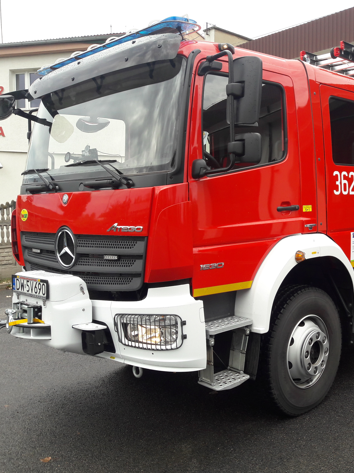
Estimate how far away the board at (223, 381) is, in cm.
357.0
